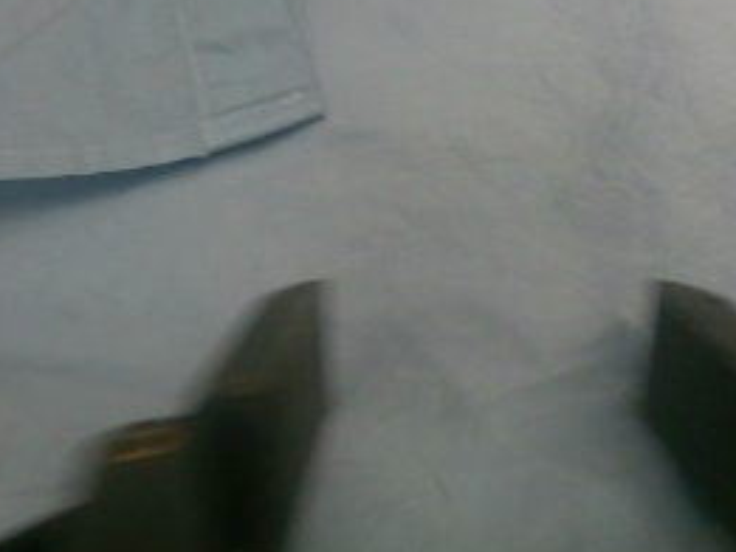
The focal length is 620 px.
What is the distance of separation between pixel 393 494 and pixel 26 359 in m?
0.060

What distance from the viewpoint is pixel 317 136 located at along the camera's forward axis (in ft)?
0.399

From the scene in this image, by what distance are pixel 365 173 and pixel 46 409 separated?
0.063 meters

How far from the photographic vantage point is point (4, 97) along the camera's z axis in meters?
0.138

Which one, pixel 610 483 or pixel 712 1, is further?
pixel 712 1

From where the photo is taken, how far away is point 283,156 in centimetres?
11.9

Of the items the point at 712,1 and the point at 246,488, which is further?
the point at 712,1

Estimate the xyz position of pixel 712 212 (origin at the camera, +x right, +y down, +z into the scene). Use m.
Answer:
(0.059, -0.011, 0.099)

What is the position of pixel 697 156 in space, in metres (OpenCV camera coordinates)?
(0.061, -0.022, 0.108)

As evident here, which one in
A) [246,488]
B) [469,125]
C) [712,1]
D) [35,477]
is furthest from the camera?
[712,1]

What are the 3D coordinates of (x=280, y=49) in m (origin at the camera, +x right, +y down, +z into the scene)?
(-0.019, -0.051, 0.141)

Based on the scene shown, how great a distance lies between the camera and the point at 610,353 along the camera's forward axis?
8.7cm

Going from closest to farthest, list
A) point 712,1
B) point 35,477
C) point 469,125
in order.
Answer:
point 35,477, point 469,125, point 712,1

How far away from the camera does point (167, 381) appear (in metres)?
0.095

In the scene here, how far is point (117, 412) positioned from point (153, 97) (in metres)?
0.070

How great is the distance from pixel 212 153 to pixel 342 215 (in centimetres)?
3.1

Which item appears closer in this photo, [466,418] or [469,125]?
[466,418]

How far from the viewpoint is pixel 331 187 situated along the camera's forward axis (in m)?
0.112

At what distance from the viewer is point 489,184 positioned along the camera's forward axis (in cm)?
10.8

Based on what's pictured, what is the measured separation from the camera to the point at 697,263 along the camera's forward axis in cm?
9.4

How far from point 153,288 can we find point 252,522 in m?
0.046

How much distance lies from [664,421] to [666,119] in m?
0.065

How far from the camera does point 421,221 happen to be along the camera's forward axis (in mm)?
104
